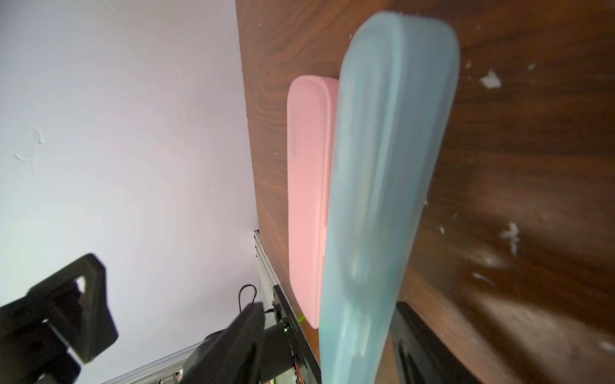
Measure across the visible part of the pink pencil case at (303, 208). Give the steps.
Actual span ≈ 20.9 cm
Opposite edges: (296, 298), (314, 76)
Apparent span = √((314 - 296)² + (298 - 76)²) = 223 px
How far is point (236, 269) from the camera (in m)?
0.62
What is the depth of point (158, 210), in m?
0.49
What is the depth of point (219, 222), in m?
0.56
